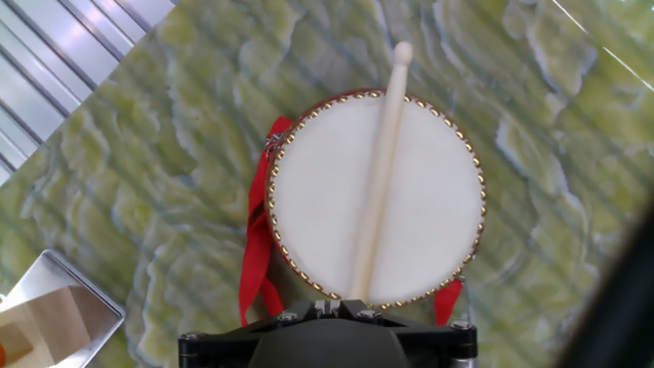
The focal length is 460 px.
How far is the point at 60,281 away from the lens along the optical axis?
45.5 centimetres

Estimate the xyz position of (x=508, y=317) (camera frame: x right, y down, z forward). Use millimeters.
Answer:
(174, 124, 454)

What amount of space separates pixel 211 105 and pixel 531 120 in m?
0.311

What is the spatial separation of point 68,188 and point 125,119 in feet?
0.295

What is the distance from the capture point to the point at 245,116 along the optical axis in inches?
17.80

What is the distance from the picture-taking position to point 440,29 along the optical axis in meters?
0.444

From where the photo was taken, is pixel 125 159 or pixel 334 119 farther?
pixel 125 159

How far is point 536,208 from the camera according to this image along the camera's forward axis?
44.9cm

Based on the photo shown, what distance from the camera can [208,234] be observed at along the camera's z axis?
45.9cm

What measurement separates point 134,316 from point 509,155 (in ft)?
1.322

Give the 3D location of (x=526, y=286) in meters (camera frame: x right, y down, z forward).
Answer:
(0.191, 0.094, 0.452)

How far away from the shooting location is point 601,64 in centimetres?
44.0

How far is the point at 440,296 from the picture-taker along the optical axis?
0.448 m

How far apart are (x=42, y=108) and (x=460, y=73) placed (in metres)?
0.412

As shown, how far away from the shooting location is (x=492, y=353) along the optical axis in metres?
0.456

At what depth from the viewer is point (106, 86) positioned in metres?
0.455

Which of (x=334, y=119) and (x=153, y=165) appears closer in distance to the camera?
(x=334, y=119)

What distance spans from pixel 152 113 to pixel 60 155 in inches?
4.00

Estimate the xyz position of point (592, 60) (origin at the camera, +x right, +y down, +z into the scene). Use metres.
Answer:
(0.249, -0.123, 0.441)

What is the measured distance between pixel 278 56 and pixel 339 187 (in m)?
0.176
